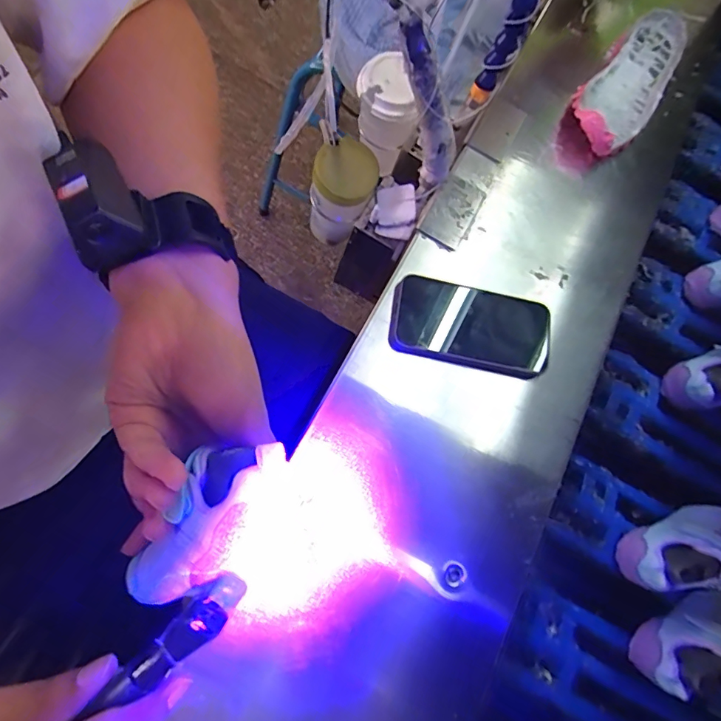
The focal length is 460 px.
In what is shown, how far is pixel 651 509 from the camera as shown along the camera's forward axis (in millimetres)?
501

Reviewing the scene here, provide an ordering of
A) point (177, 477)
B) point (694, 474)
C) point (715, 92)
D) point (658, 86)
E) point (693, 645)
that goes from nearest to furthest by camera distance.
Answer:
1. point (177, 477)
2. point (693, 645)
3. point (694, 474)
4. point (658, 86)
5. point (715, 92)

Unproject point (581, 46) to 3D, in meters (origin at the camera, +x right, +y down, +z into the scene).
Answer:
(0.317, -0.451, 0.669)

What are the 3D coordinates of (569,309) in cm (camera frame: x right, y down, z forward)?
(22.9, -5.5, 50.3)

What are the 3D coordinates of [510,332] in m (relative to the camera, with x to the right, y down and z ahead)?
(0.152, -0.028, 0.467)

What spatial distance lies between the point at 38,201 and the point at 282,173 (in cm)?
125.9

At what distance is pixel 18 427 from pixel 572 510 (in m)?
0.499

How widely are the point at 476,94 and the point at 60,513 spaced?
26.28 inches

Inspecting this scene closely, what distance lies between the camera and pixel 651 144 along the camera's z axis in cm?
63.3

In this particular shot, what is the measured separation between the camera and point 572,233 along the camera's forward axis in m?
0.535

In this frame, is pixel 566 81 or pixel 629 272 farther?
pixel 566 81

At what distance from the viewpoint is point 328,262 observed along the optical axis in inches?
51.79

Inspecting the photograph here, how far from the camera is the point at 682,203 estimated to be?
2.100 feet

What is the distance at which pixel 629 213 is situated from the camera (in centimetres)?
58.9

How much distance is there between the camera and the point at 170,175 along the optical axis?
0.337 metres

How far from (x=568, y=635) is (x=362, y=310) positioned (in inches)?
37.85

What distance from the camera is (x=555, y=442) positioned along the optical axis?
17.90 inches

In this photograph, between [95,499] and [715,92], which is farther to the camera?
[715,92]

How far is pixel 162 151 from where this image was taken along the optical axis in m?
0.333

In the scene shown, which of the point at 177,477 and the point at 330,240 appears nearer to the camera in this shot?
the point at 177,477

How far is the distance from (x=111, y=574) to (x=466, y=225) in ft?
1.695

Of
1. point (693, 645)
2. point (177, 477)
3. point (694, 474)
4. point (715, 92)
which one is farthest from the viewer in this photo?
point (715, 92)

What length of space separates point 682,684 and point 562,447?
223mm
